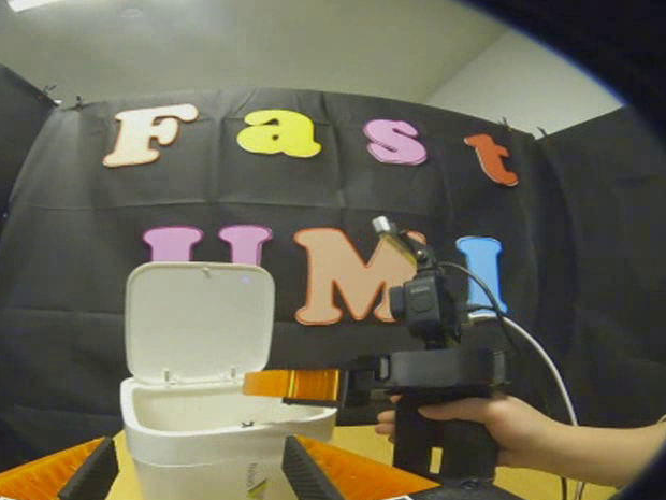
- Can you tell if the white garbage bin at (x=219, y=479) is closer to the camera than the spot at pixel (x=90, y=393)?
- yep
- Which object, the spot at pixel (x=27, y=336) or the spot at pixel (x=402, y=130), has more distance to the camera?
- the spot at pixel (x=402, y=130)
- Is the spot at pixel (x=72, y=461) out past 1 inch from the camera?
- yep
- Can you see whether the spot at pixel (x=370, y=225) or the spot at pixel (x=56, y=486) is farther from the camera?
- the spot at pixel (x=370, y=225)
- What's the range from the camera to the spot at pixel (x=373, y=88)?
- 58.0 inches
